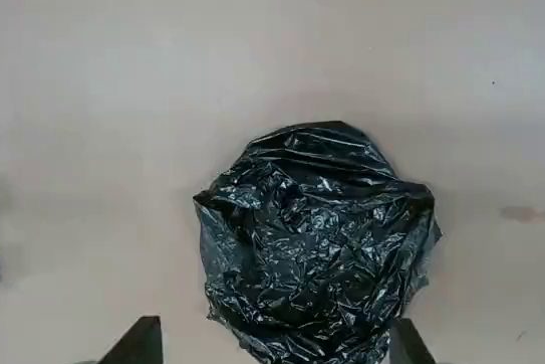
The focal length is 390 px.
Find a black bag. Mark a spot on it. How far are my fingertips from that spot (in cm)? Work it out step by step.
Where the fingertips would meet: at (278, 324), depth: about 15.6 cm
Black bag: at (316, 250), depth: about 57.6 cm
Ahead = object depth - fingertip depth = 57.6 - 15.6 = 42.0 cm
Right of the fingertips: about 3.4 cm
Down from the fingertips: about 2.8 cm
Straight-line distance = sqrt(ahead^2 + right^2 + down^2) = sqrt(42.0^2 + 3.4^2 + 2.8^2) = 42.2 cm
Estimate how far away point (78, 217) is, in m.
0.583
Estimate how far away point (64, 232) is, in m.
0.590
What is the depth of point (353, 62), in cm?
51.8
